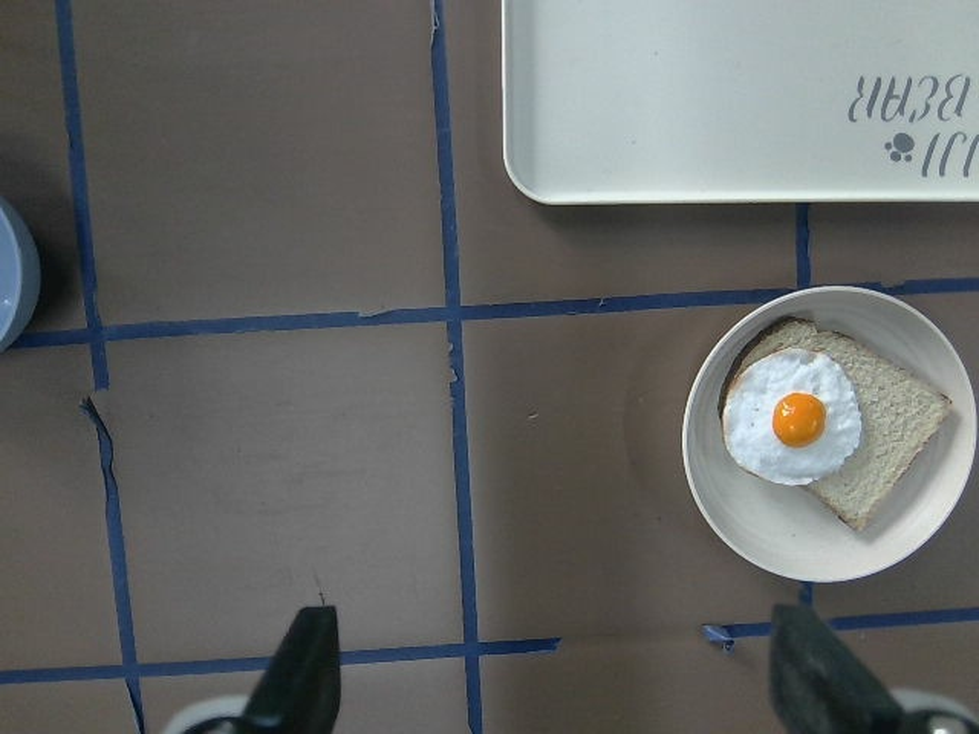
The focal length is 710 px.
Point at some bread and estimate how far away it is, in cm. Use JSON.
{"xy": [903, 412], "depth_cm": 47.4}
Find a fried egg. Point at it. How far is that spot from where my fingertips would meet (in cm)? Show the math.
Where the fingertips would meet: pixel (548, 624), depth ≈ 16.0 cm
Fried egg: pixel (790, 421), depth ≈ 45.8 cm
Ahead = object depth - fingertip depth = 45.8 - 16.0 = 29.8 cm
Right of the fingertips ≈ 17.9 cm
Down from the fingertips ≈ -2.4 cm
Total distance = √(ahead² + right² + down²) = √(29.8² + 17.9² + (-2.4)²) = 34.8 cm
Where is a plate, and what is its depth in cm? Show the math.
Location: (773, 523)
Edges: (723, 540), (935, 328)
Size in the image = √((935 - 723)² + (540 - 328)²) = 300 px
Real size ≈ 19.6 cm
Distance = focal length · real size / size in the image = 710 · 19.6 / 300 = 46.4 cm
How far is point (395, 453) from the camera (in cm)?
49.1
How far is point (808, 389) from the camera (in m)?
0.464
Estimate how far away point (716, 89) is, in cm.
47.1
